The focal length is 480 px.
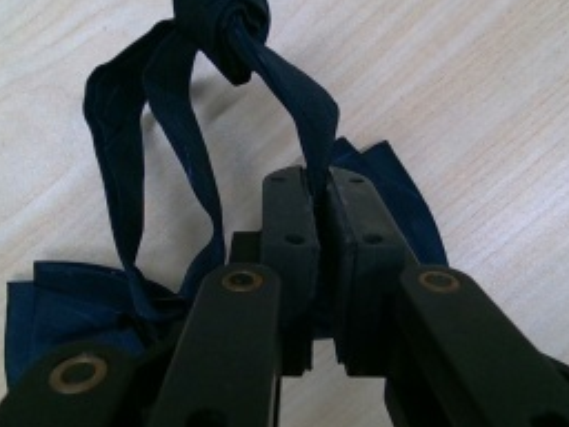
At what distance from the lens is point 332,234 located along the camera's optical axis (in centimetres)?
9.3

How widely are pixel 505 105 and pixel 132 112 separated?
10.0 centimetres

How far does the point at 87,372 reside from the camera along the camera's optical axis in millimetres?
62

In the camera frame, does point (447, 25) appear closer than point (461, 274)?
No

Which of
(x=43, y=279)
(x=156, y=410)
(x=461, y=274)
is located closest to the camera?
(x=156, y=410)

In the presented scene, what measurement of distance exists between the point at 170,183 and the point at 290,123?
0.037 meters

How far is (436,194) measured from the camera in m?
0.131

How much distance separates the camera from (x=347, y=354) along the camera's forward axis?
8.8 cm

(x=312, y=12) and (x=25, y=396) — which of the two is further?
(x=312, y=12)

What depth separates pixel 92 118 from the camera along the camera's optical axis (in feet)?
0.419

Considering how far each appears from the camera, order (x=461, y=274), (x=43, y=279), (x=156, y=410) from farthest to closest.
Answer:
1. (x=43, y=279)
2. (x=461, y=274)
3. (x=156, y=410)

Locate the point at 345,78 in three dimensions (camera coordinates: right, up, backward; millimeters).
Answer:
(17, 37, -132)

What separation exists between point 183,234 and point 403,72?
0.075 metres

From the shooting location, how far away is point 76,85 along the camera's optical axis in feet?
0.438

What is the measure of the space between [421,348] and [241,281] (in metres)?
0.030

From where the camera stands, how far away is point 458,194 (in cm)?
13.1

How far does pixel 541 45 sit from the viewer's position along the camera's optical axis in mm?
131

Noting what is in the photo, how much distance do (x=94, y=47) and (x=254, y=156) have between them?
5.5cm

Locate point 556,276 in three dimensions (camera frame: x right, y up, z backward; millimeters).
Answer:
(73, -17, -130)

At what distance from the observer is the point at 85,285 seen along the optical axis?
125 mm

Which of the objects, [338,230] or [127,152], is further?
[127,152]

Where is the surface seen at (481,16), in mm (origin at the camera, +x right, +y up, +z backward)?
(54, 54, -131)
